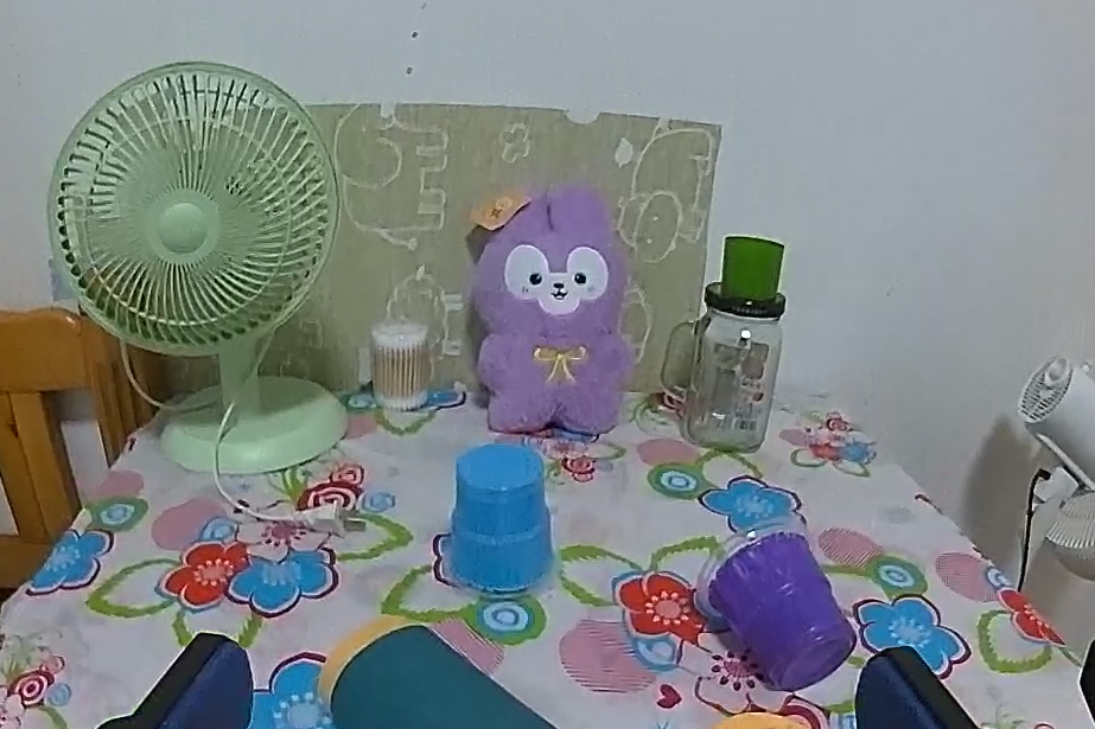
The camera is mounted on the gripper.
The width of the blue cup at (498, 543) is 5.9 cm.
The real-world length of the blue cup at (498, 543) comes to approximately 9.2 cm.
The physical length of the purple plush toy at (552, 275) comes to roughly 21.5 cm.
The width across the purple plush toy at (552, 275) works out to 12.5 cm.
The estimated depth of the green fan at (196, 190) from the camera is 42.5 cm.
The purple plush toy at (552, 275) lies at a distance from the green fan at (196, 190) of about 31.4 cm.
